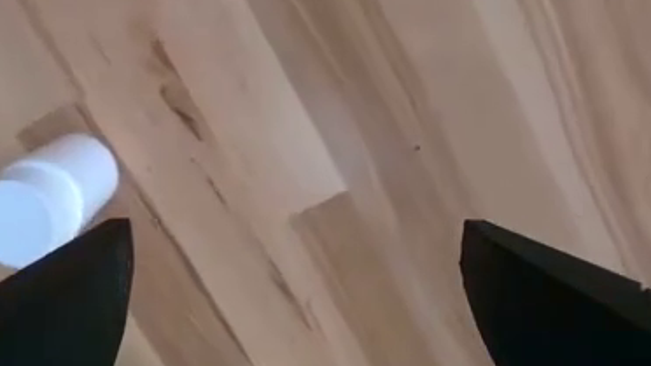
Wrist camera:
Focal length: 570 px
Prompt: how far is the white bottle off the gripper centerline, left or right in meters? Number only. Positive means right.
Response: -0.093

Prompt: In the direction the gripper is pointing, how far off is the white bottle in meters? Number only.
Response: 0.098

